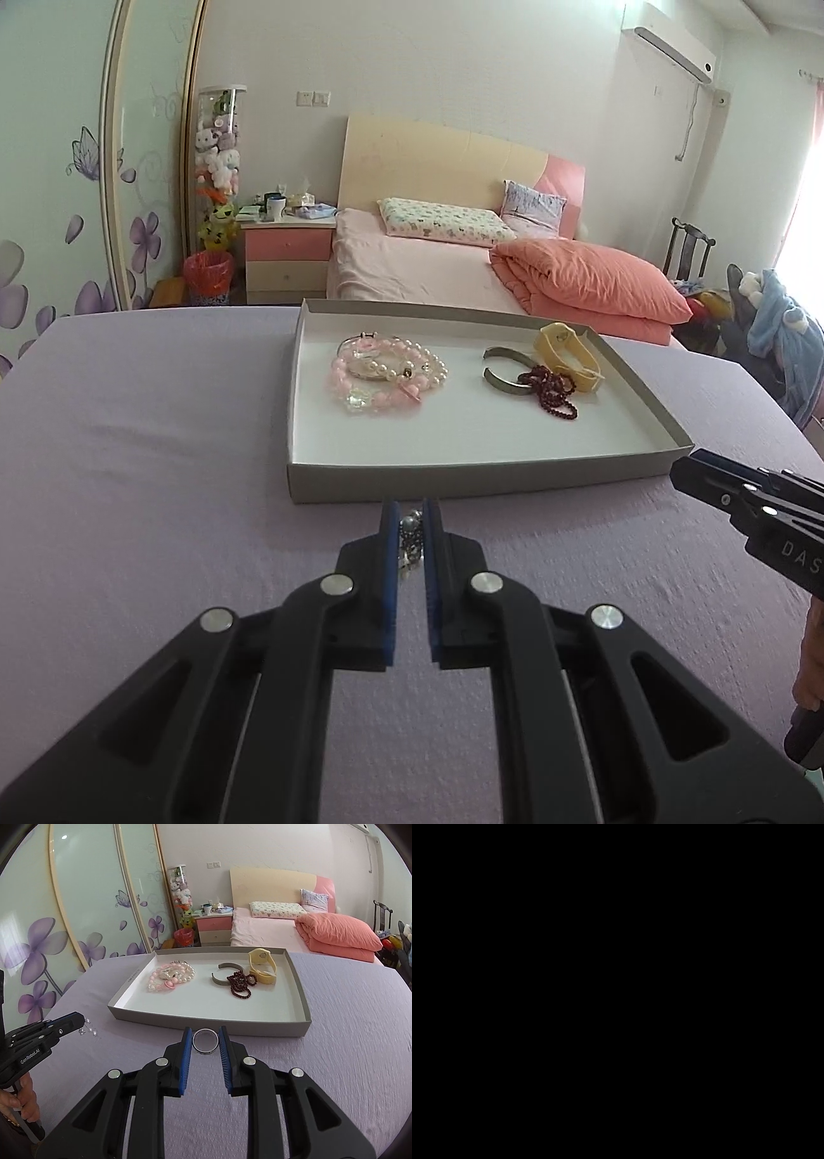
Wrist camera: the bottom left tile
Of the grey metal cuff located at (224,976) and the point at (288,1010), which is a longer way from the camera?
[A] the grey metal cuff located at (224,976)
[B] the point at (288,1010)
[A]

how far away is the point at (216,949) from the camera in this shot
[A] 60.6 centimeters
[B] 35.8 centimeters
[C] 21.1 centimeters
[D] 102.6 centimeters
[B]

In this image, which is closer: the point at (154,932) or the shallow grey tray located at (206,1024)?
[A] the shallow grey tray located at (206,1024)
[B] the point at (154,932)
[A]

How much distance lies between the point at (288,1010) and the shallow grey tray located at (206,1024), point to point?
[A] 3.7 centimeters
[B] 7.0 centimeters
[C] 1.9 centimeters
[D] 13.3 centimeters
[D]

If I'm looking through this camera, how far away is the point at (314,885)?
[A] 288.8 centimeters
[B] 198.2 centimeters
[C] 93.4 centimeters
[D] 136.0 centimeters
[D]

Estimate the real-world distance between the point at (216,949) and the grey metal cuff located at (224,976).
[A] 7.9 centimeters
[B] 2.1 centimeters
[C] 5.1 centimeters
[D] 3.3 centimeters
[A]

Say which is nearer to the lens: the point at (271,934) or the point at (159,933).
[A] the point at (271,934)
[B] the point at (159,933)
[A]

